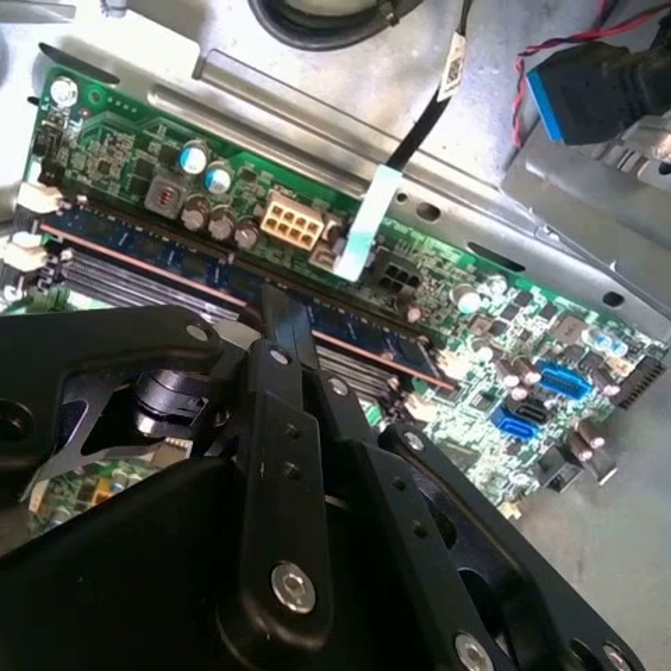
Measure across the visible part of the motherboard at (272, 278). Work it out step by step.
Real size ≈ 24.1 cm
Edges: (28, 164), (604, 434)
Size in pixels = sqrt((604 - 28)^2 + (434 - 164)^2) = 636 px
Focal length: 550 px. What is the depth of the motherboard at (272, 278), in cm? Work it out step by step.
Depth = focal length * real size / size in pixels = 550 * 24.1 / 636 = 20.8 cm
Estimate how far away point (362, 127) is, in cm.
18.5
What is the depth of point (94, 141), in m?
0.17
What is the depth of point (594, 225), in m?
0.14
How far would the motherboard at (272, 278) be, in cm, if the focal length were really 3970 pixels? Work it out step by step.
Depth = focal length * real size / size in pixels = 3970 * 24.1 / 636 = 150.4 cm
